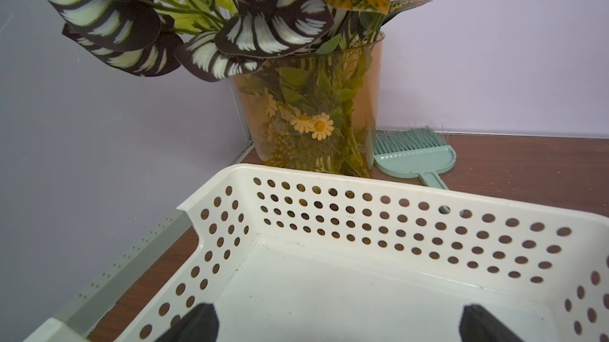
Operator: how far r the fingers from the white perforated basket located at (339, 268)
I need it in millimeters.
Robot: It's 143 mm.
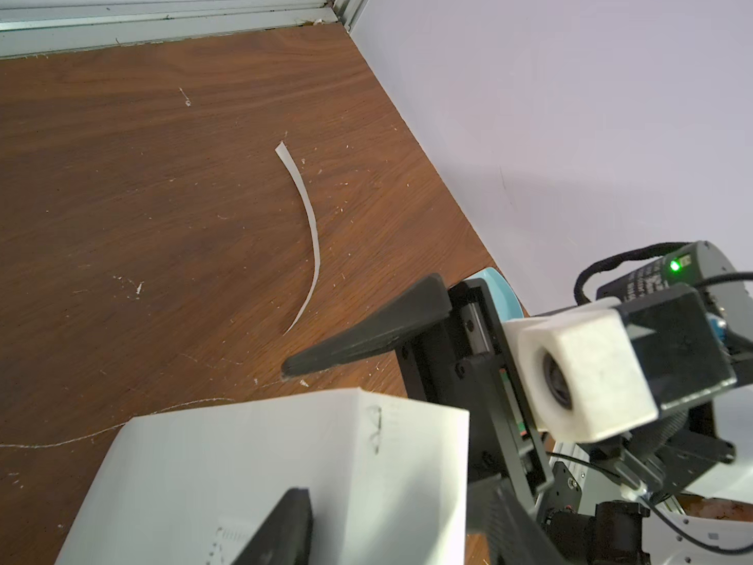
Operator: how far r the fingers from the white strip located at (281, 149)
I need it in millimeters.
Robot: It's 408 mm.
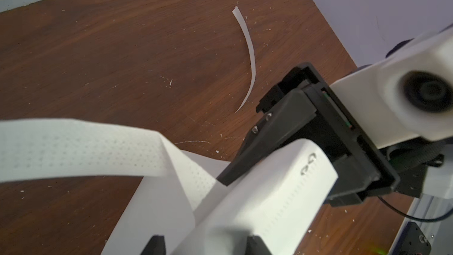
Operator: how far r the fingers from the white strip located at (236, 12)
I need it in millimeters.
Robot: It's 436 mm.
